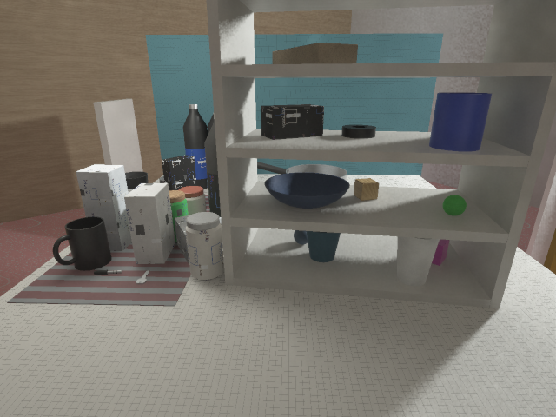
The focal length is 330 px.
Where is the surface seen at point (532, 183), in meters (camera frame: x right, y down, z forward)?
(0.401, -0.039, 0.523)

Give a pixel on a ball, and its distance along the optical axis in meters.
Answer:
(454, 205), 0.610 meters

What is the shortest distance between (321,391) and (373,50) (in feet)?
4.12

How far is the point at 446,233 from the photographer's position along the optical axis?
57.3cm

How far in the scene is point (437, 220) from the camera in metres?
0.61

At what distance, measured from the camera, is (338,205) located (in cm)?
68.6

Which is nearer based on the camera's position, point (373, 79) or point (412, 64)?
point (412, 64)

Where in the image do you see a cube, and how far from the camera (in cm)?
(366, 188), 70.4 cm

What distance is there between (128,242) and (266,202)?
38.9 centimetres

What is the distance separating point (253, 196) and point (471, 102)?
44.1 cm

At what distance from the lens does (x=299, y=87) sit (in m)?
1.36

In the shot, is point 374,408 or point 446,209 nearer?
point 374,408

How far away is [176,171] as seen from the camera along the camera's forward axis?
3.266ft

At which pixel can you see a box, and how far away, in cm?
(150, 222), 71.8 cm

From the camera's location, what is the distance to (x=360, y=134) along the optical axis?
66.3 cm

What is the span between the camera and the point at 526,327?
1.845ft

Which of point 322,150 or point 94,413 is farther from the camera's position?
point 322,150

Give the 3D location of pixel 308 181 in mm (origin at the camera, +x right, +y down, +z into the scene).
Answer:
(71, -63, 767)

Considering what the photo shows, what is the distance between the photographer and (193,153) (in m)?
1.23

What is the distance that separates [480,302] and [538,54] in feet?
1.38
